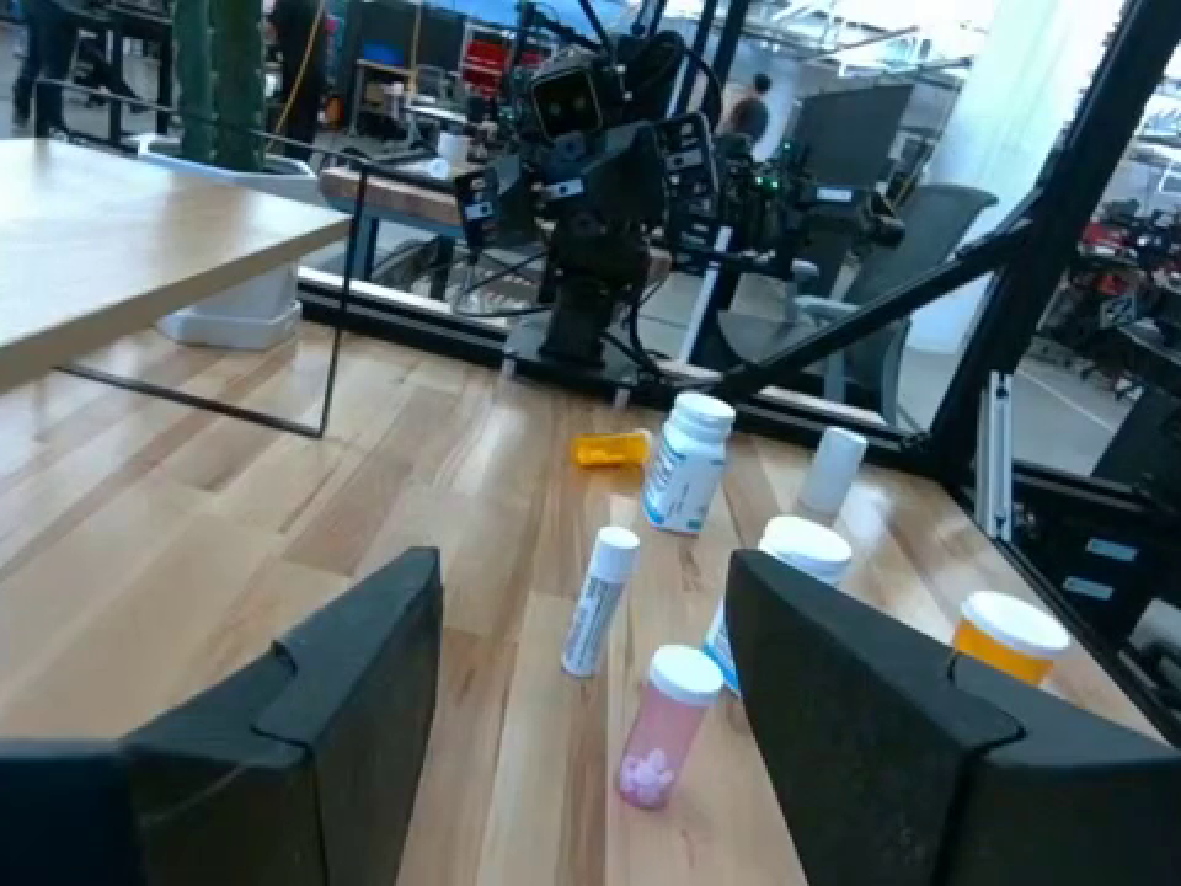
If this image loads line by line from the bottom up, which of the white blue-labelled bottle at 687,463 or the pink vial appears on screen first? The pink vial.
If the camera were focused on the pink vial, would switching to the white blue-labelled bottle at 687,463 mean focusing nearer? No.
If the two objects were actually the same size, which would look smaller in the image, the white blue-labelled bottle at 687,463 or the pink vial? The white blue-labelled bottle.
